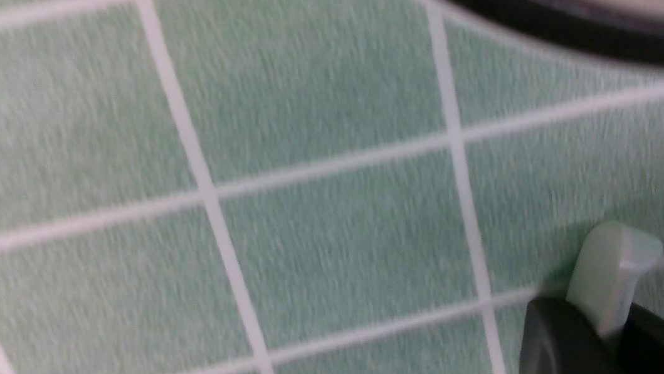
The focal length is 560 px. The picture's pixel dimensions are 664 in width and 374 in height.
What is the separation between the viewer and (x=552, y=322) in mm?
103

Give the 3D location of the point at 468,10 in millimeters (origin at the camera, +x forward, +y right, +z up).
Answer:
(92, 22, 29)

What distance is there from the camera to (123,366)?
102mm

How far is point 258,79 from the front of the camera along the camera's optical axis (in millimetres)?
91

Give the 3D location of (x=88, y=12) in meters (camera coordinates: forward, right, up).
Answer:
(0.087, -0.036, 0.026)

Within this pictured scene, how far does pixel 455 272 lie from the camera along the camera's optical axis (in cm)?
10.3

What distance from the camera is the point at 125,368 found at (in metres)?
0.103

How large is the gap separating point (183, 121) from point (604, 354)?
8.0 centimetres

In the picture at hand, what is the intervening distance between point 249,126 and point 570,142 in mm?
55

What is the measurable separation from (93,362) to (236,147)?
46 millimetres

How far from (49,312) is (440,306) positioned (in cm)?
6.8

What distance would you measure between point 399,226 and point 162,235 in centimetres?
4.0

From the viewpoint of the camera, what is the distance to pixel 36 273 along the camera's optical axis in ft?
0.318

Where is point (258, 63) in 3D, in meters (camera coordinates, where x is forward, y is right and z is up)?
(0.091, -0.012, 0.019)

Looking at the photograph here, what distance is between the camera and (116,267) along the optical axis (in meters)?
0.098

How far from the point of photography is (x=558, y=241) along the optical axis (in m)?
0.103

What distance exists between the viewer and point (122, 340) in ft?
0.331
